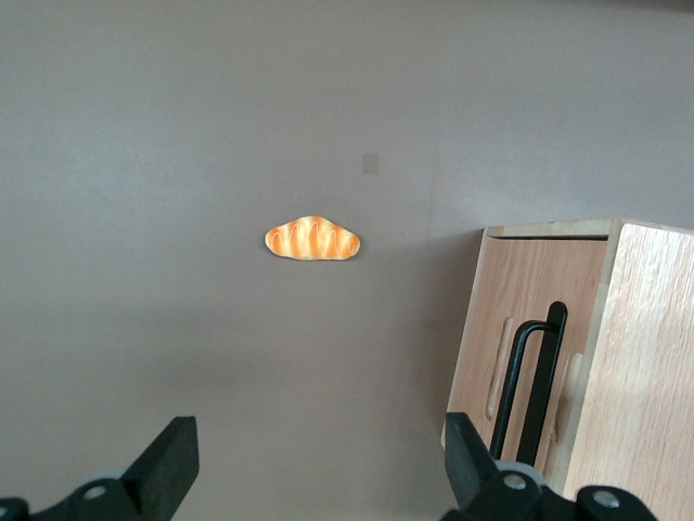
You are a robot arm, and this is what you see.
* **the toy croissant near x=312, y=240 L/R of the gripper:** Left.
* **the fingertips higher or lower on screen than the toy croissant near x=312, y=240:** Lower.
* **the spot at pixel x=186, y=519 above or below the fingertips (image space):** Below.
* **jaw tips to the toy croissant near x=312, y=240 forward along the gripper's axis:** 43.9 cm.
